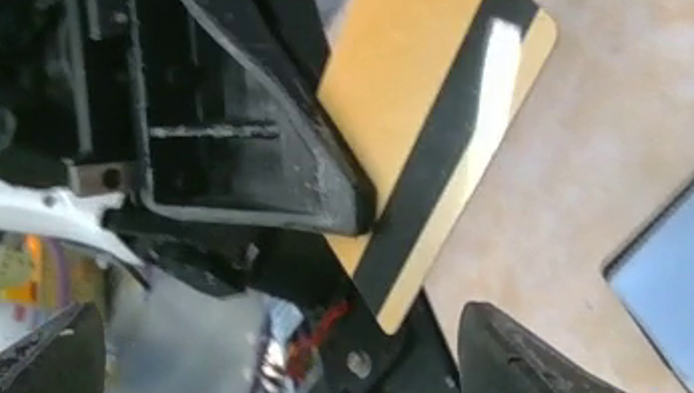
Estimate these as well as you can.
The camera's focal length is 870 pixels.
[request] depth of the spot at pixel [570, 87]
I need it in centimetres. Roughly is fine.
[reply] About 44 centimetres from the camera.
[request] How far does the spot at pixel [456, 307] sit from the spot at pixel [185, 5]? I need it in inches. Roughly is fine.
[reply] 10 inches or so.
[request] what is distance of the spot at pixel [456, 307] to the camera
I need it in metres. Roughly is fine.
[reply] That's 0.46 metres.
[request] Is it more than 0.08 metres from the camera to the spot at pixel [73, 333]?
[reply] Yes
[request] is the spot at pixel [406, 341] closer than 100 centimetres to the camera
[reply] Yes
